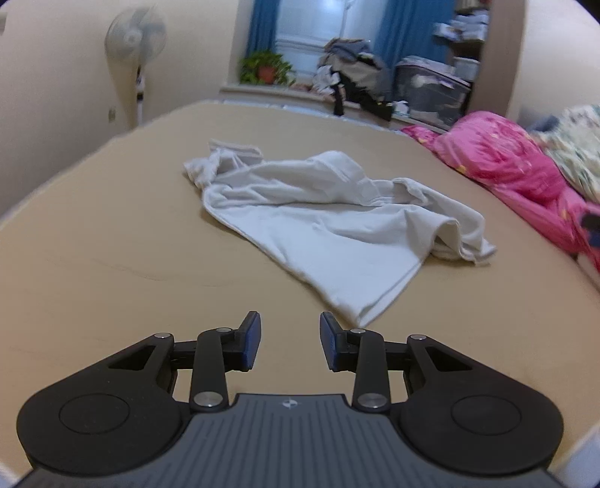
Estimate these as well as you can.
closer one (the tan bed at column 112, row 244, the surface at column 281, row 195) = the tan bed at column 112, row 244
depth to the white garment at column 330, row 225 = 37.4cm
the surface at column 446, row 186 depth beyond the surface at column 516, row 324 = 38.0cm
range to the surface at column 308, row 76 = 201.2cm
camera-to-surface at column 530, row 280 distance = 35.0cm
